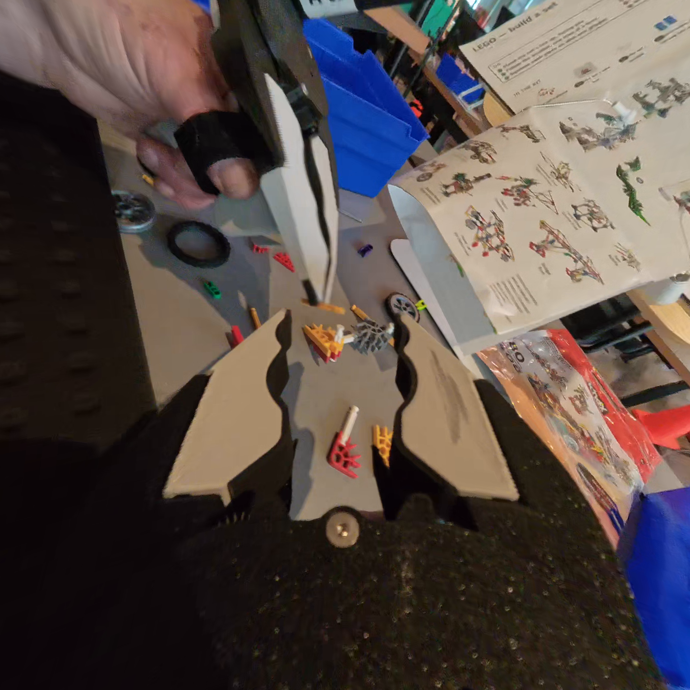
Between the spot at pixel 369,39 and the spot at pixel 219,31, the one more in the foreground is the spot at pixel 219,31.
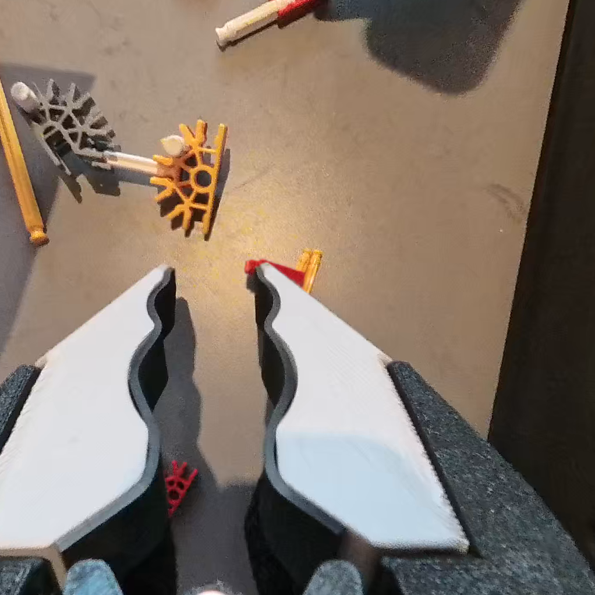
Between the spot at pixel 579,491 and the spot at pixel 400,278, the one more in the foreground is the spot at pixel 579,491.
